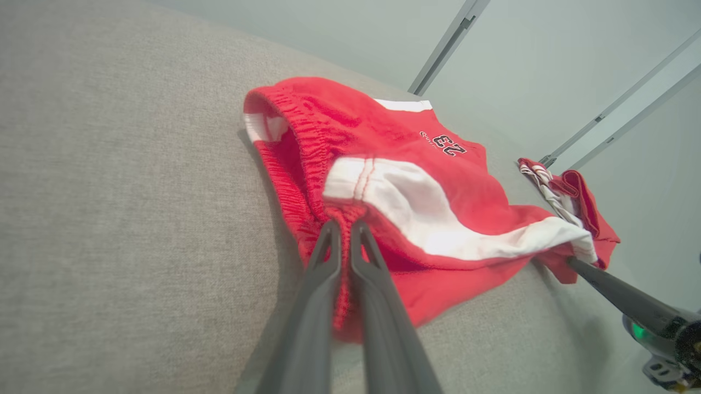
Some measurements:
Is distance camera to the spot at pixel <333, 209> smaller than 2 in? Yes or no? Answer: No
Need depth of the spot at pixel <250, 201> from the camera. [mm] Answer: 156 mm
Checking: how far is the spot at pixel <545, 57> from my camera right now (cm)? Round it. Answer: 85 cm
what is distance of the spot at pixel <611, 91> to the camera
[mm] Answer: 1059 mm
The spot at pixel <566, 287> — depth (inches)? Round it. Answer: 11 in
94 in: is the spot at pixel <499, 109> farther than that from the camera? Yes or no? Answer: No
